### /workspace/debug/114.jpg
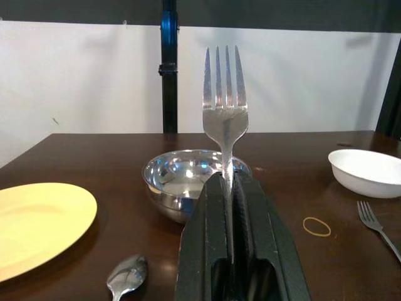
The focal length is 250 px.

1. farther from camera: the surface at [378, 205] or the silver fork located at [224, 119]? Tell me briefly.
The more distant is the surface at [378, 205].
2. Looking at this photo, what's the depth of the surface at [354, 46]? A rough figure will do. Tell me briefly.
It's about 0.97 m away.
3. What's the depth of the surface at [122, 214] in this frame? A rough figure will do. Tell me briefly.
Its depth is about 0.38 m.
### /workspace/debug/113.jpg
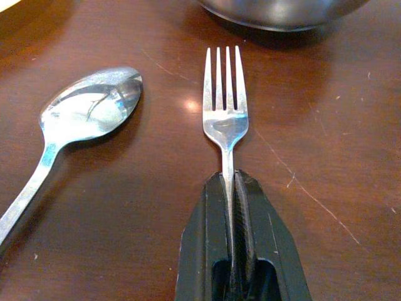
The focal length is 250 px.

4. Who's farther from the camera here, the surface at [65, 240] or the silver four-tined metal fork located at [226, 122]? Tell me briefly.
The silver four-tined metal fork located at [226, 122] is the more distant one.
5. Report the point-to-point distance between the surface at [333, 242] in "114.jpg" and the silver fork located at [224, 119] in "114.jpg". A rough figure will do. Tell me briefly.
About 0.30 m.
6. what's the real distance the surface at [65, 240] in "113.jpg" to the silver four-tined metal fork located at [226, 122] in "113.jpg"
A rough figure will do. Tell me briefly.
Somewhere around 0.08 m.
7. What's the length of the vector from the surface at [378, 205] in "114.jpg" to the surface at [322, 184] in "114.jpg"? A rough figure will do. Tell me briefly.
Roughly 0.09 m in a straight line.
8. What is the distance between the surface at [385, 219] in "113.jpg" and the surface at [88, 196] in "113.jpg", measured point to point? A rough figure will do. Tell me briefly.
Roughly 0.13 m in a straight line.
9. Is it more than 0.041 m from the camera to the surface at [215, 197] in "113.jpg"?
yes
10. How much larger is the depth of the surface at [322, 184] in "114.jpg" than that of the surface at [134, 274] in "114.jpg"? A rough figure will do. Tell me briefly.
It's 0.20 m farther away.
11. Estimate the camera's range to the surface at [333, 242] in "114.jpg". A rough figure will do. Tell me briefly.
0.33 m from the camera.
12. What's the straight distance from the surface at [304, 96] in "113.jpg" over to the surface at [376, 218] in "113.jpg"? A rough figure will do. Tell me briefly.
roughly 0.07 m
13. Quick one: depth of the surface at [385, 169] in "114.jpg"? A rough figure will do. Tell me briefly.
The camera is 0.48 m from the surface at [385, 169] in "114.jpg".
